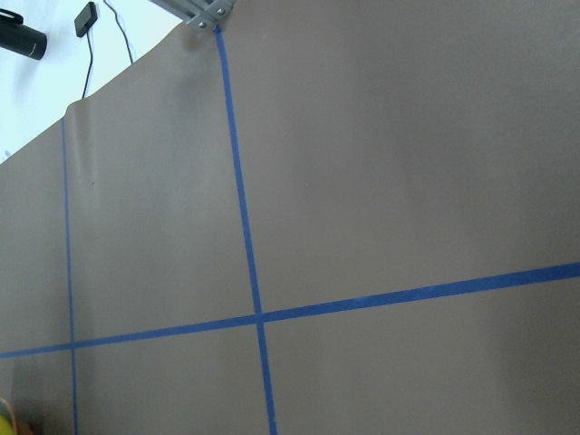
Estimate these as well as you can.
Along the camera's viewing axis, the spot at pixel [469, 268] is 0.336 m out.
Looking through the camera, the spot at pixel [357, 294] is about 0.389 m away.
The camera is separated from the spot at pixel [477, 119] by 0.343 m.
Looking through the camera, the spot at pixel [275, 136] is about 0.462 m away.
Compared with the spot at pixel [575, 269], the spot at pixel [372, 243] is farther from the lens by 0.091 m.
